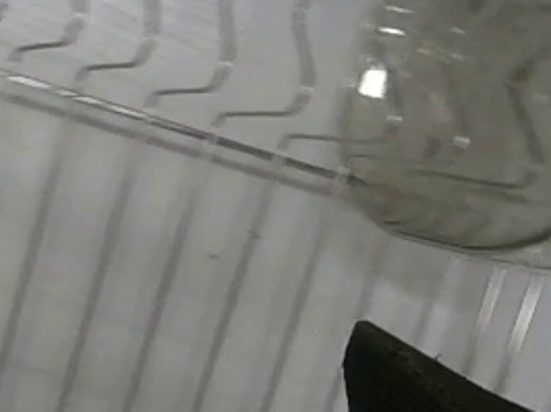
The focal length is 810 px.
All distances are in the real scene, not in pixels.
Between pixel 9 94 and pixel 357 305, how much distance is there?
7.56 inches

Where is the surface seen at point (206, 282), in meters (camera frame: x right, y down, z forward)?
(-0.033, 0.036, 0.381)

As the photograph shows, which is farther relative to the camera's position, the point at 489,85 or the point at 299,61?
the point at 299,61

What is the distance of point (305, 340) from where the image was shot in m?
0.397

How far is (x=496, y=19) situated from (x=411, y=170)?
69 mm

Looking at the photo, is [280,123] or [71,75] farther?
[280,123]

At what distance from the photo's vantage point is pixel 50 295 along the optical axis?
14.27 inches

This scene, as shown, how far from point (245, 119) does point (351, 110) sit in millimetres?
50

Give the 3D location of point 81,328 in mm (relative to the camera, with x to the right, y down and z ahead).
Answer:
(-90, 57, 367)

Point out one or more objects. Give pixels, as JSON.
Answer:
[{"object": "clear plate", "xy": [529, 73]}]

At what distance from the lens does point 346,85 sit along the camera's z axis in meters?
0.391

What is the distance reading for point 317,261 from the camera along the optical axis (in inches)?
15.55

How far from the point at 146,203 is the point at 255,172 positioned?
0.175 ft

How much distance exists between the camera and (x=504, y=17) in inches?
13.74

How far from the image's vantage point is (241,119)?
37.9cm

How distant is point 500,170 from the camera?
328 millimetres

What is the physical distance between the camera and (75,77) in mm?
357
